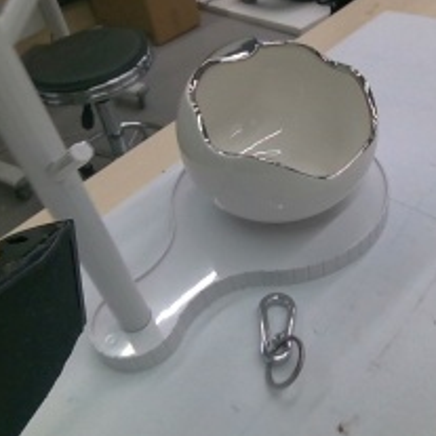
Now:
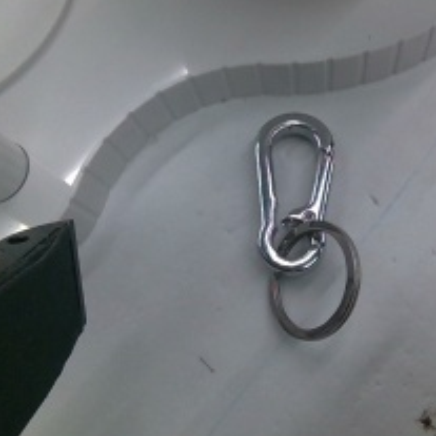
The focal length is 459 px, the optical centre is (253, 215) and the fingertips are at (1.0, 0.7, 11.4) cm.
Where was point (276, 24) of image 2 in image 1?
[268, 254]
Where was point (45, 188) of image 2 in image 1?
[158, 326]
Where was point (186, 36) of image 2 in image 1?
[225, 258]
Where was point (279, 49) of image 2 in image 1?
[269, 264]
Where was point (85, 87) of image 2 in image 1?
[178, 281]
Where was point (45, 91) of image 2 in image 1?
[158, 283]
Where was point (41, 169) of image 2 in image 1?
[156, 318]
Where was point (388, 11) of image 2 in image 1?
[318, 249]
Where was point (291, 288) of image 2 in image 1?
[275, 370]
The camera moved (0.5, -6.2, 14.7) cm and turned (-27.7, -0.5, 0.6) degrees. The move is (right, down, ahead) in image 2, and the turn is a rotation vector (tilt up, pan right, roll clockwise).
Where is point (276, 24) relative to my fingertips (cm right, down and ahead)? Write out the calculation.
Same point in image 1: (268, 254)
Lens distortion: small
Without the rotation = (268, 254) rotated by (27.7, 0.5, -0.6) degrees = (273, 21)
Parallax in x = 273 - 276 = -3 px, too small to triangulate
Depth by eye ≈ 13.8 cm
Right of the camera = (x - centre x) × depth / focal length = (276 - 253) × 13.8 / 459 = 0.7 cm
Down from the camera = (y - centre y) × depth / focal length = (24 - 215) × 13.8 / 459 = -5.7 cm
Offset = (right, down, depth) - fingertips = (0.7, -5.7, 13.8) - (1.0, 0.7, 11.4) = (-0.3, -6.4, 2.4) cm
Would the fingertips close on that exact spot? no
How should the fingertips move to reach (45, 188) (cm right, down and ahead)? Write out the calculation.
Same point in image 1: (158, 326)
Lens distortion: small
Without the rotation = (158, 326) rotated by (27.7, 0.5, -0.6) degrees = (162, 101)
Parallax in x = 162 - 45 = 117 px
Pixels from centre = 162 - 253 = -91 px
Depth = (focal length × move right - pixels from centre × move ahead) / parallax = (459 × 0.5 - (-91) × 14.7) / 117 = (229.5 - (-1337.7)) / 117 = 1567.2 / 117 = 13.4 cm
Right of the camera = (x - centre x) × depth / focal length = (45 - 253) × 13.4 / 459 = -6.1 cm
Down from the camera = (y - centre y) × depth / focal length = (188 - 215) × 13.4 / 459 = -0.8 cm
Offset = (right, down, depth) - fingertips = (-6.1, -0.8, 13.4) - (1.0, 0.7, 11.4) = (-7.1, -1.5, 2.0) cm
Would the fingertips close on that exact spot? no
